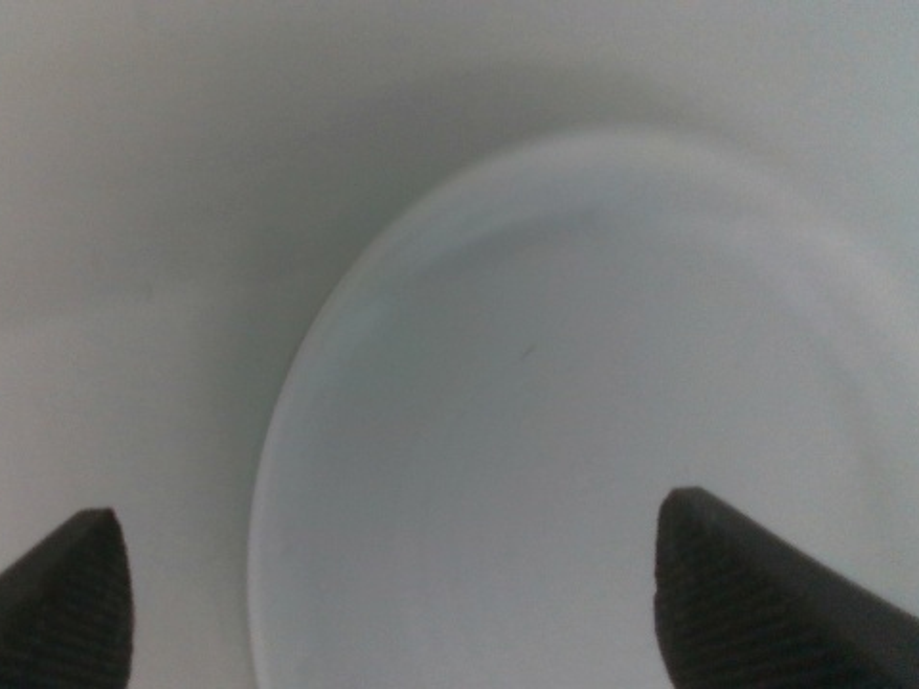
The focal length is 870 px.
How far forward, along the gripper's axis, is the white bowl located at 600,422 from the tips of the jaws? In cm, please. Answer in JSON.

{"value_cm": 9.9}

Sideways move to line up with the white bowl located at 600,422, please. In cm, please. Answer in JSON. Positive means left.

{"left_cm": -5.5}

